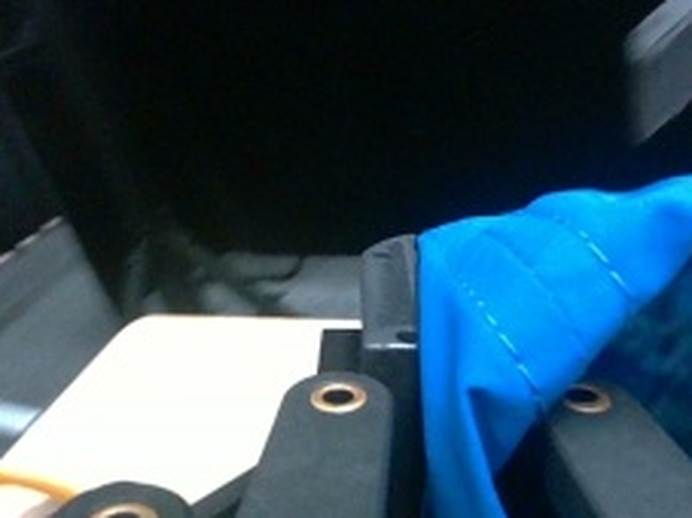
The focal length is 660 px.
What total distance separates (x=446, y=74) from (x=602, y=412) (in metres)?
1.061

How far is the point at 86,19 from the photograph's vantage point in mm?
1270

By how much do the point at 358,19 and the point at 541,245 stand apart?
1.092 metres

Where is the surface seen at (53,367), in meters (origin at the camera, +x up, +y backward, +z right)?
(-0.302, -1.843, -0.815)

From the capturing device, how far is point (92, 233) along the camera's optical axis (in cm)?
163.5

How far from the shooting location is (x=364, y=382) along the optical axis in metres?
0.076

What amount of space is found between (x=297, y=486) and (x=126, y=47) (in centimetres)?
138.9

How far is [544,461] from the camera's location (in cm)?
7.2

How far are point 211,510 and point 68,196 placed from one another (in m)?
1.679

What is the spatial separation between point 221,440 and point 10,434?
4.387 ft

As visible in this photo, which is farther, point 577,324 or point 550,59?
point 550,59

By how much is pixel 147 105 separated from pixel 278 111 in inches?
11.96

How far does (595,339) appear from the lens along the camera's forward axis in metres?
0.072

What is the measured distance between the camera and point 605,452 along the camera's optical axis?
6.6 cm

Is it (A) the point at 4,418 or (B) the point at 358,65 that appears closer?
(B) the point at 358,65

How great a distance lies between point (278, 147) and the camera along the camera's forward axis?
129.1 cm

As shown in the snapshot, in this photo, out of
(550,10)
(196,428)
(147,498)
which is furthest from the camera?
(550,10)

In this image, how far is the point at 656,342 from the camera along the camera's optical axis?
0.091m

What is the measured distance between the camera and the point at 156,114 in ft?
4.478

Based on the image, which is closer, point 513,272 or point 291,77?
point 513,272

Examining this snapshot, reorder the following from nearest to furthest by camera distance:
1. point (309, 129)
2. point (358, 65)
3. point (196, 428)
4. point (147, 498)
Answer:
point (147, 498) → point (196, 428) → point (358, 65) → point (309, 129)

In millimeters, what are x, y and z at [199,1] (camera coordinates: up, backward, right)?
(464, -1198, -263)

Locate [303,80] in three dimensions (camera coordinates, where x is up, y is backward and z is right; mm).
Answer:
(321, -1195, -76)
